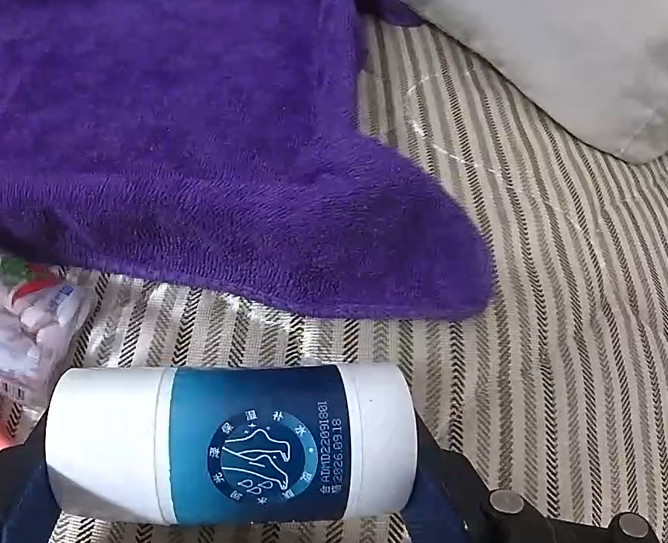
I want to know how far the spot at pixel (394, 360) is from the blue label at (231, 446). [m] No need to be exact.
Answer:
0.06 meters
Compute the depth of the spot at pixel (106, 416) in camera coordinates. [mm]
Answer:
82 millimeters
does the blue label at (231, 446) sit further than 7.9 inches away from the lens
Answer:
No
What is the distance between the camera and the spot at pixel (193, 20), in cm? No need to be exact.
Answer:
23 centimeters
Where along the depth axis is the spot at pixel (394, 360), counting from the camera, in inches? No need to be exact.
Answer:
5 inches
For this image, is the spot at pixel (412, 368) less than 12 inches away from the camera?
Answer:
Yes
